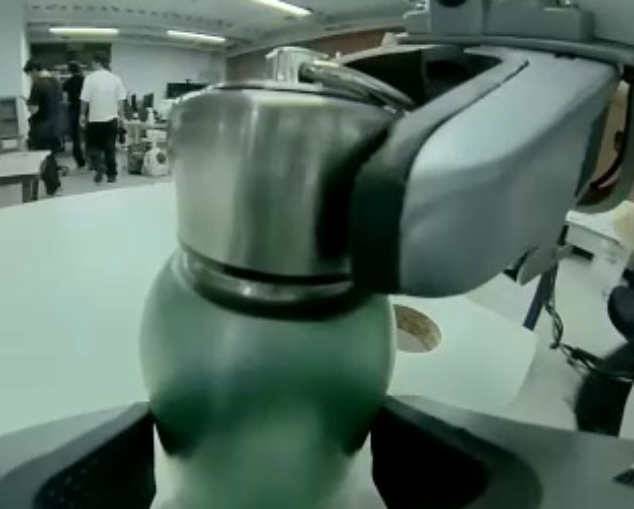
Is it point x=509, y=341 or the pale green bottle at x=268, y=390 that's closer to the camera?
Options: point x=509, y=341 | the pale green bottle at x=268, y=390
the pale green bottle at x=268, y=390

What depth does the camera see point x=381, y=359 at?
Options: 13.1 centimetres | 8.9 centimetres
8.9 centimetres

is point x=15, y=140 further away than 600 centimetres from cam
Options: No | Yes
No

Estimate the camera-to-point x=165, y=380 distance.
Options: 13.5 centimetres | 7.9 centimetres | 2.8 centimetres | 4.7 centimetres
7.9 centimetres

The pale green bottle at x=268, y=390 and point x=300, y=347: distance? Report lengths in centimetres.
1.5 centimetres

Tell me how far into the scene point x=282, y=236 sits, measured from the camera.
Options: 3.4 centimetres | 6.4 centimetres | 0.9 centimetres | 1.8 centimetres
6.4 centimetres

